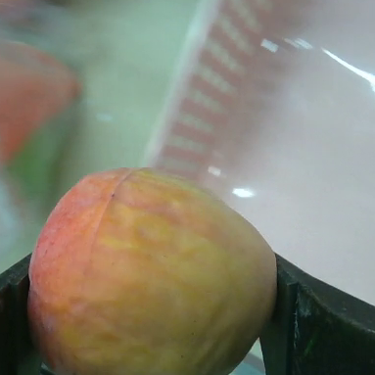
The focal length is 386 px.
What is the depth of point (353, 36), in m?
0.24
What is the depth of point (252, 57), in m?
0.27
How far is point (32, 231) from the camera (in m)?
0.38
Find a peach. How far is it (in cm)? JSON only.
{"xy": [150, 285], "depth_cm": 9.2}
